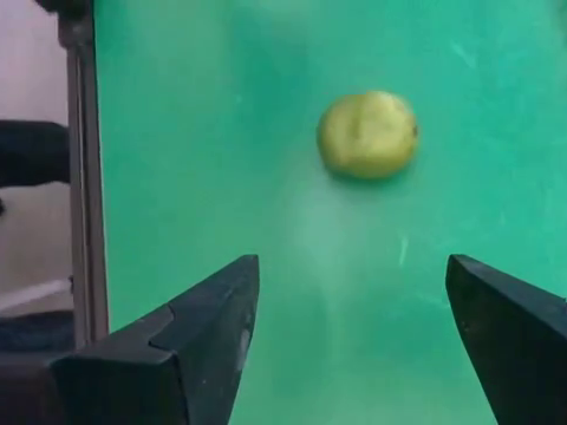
1. What's the yellow-green fruit's width? (in millimetres) No need to be exact. Write numbers in words.
Fifty-three millimetres
